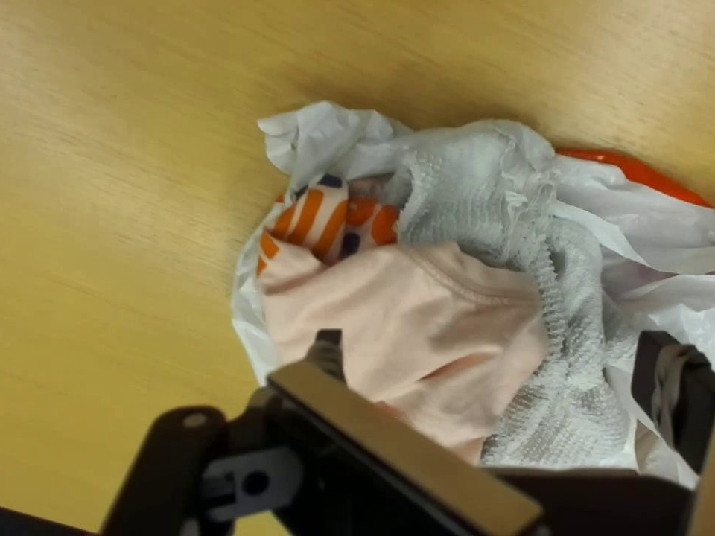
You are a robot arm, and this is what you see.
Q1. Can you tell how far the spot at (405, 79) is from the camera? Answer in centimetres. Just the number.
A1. 31.2

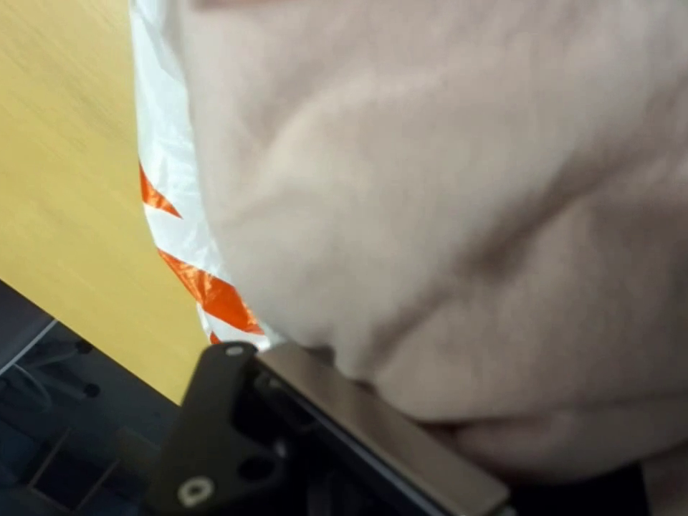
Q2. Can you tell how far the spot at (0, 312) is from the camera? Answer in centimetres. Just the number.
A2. 56.9

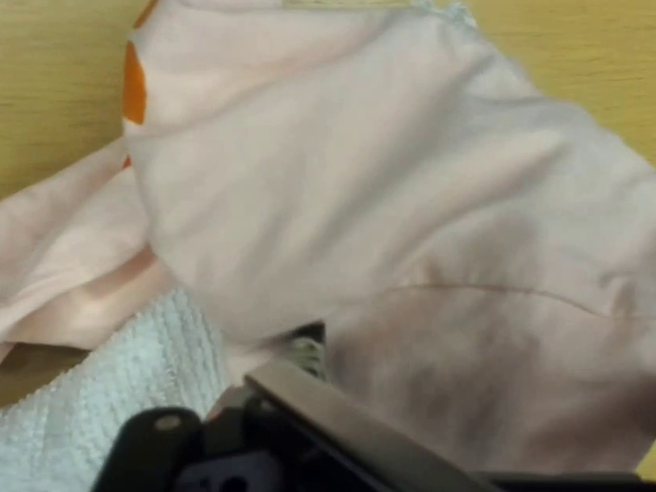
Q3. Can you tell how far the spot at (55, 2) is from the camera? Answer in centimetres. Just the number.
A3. 22.6

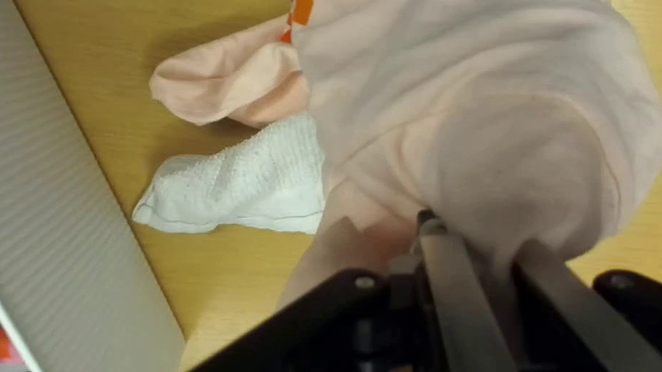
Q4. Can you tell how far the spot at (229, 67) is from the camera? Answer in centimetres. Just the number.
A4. 34.5

